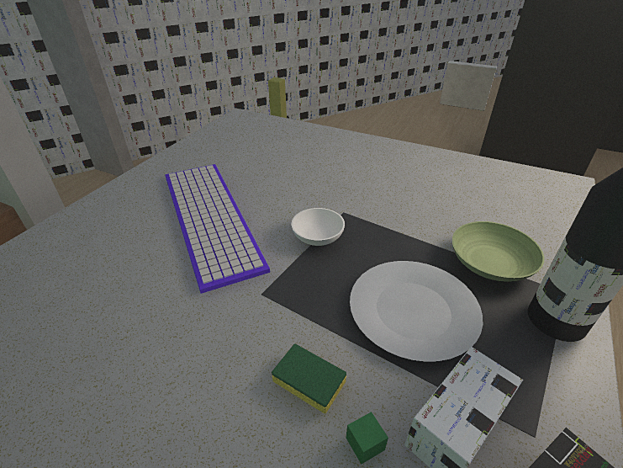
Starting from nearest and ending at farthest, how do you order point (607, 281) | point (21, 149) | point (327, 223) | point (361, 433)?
point (361, 433)
point (607, 281)
point (327, 223)
point (21, 149)

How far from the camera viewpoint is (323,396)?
510 mm

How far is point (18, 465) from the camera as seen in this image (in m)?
0.467

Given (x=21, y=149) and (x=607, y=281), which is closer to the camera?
(x=607, y=281)

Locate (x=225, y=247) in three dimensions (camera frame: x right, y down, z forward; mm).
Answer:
(-168, 26, 758)

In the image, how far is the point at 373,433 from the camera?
0.462m

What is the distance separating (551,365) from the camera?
571 mm

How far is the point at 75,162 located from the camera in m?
2.456

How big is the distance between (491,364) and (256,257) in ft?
1.406

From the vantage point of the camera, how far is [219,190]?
3.008 feet

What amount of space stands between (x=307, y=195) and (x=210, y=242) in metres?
0.270

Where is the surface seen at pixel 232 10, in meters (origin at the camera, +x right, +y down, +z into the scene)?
(-0.492, -1.385, 2.423)

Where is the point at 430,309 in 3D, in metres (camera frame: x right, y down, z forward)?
(0.199, 0.126, 0.648)

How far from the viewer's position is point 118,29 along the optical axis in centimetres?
219.1

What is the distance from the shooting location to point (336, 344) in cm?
60.1

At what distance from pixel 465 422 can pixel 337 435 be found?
0.159 metres

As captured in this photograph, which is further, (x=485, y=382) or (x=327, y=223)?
(x=327, y=223)

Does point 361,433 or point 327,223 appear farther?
point 327,223

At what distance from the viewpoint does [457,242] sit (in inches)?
29.74

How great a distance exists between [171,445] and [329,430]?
0.201m

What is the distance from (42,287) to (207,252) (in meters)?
0.297

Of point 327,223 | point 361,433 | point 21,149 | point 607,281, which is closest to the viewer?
point 361,433

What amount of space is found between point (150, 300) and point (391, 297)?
1.371 feet
